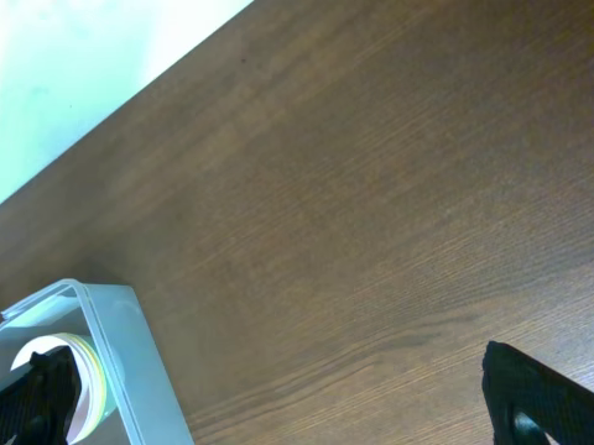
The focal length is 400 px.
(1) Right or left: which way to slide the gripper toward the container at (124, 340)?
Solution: left
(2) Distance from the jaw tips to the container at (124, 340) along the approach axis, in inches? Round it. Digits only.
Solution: 10
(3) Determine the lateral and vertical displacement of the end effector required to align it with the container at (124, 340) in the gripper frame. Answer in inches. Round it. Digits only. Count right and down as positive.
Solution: (-6, 9)
